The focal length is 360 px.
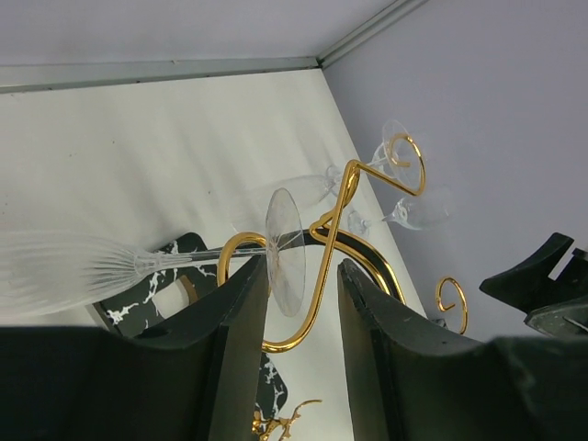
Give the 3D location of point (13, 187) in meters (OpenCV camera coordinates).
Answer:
(-0.267, -0.031, 0.333)

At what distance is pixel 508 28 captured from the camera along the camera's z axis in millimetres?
650

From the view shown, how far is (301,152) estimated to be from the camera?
0.676 metres

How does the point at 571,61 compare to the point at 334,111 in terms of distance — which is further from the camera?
the point at 334,111

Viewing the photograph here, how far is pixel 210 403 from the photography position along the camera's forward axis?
62 mm

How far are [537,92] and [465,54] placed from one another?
0.500 feet

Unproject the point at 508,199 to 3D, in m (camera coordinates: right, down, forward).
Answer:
(0.442, -0.045, 0.751)

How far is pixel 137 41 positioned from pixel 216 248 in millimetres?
276

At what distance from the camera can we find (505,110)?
0.699 m

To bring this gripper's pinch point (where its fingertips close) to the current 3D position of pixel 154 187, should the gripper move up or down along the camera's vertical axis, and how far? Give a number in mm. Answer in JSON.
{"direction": "up", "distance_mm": 60}

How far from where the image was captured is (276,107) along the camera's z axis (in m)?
0.655

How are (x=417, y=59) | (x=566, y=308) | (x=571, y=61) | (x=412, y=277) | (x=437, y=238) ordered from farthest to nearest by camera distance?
1. (x=412, y=277)
2. (x=437, y=238)
3. (x=417, y=59)
4. (x=571, y=61)
5. (x=566, y=308)

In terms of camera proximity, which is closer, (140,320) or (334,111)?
(140,320)

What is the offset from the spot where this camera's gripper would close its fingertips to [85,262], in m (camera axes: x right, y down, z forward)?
(-0.217, 0.023, 0.212)

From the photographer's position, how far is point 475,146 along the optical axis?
0.753m

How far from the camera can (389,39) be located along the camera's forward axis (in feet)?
2.526

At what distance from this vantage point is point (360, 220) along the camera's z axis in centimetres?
76.7

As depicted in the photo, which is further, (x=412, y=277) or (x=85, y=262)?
(x=412, y=277)

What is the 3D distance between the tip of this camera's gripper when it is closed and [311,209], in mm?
505

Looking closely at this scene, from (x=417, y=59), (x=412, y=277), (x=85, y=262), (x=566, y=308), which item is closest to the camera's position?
(x=566, y=308)

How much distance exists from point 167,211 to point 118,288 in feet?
0.376

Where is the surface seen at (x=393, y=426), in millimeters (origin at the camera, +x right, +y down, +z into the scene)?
(17, 38, 65)

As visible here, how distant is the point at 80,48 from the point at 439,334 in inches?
18.79

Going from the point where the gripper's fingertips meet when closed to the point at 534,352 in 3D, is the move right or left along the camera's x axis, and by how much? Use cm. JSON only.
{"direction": "right", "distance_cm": 2.1}

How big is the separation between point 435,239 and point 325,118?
1.300 ft

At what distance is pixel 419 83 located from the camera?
2.528 feet

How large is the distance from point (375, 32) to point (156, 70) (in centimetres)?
49.8
